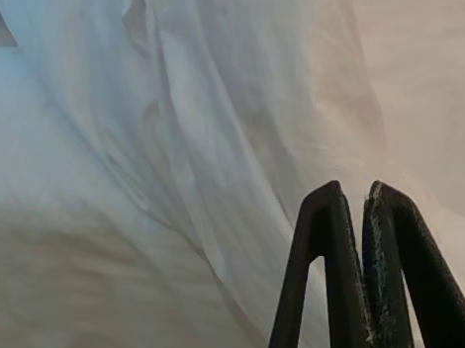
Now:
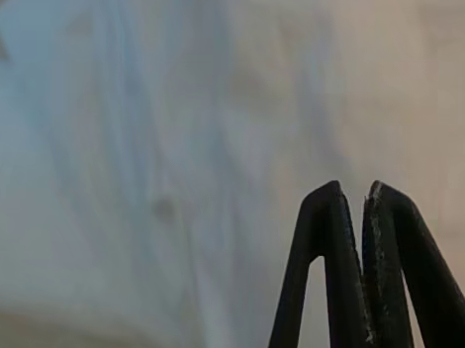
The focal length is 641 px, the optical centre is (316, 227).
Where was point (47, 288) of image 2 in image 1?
[16, 187]
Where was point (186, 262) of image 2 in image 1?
[154, 63]
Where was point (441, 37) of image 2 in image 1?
out of view
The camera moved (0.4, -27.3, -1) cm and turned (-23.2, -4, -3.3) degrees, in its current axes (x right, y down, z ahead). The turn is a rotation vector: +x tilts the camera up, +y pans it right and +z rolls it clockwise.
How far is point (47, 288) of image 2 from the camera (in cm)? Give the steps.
In image 1: (16, 187)
Lens distortion: small
With the camera's turn undone = (16, 187) rotated by (23.2, 4, 3.3) degrees = (48, -109)
Parallax in y = -109 − 288 = -397 px
Pixels from centre = -109 − 227 = -336 px
Depth = (focal length × move down − pixels from centre × move ahead) ÷ parallax = (641 × (-27.3) − (-336) × (-1)) ÷ (-397) = (-17499.3 − 336) ÷ (-397) = -17835.3 ÷ (-397) = 44.9 cm
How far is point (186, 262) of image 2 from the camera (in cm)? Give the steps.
In image 1: (154, 63)
Lens distortion: small
With the camera's turn undone = (154, 63) rotated by (23.2, 4, 3.3) degrees = (191, -270)
Parallax in y = -270 − 262 = -532 px
Pixels from centre = -270 − 227 = -497 px
Depth = (focal length × move down − pixels from centre × move ahead) ÷ parallax = (641 × (-27.3) − (-497) × (-1)) ÷ (-532) = (-17499.3 − 497) ÷ (-532) = -17996.3 ÷ (-532) = 33.8 cm
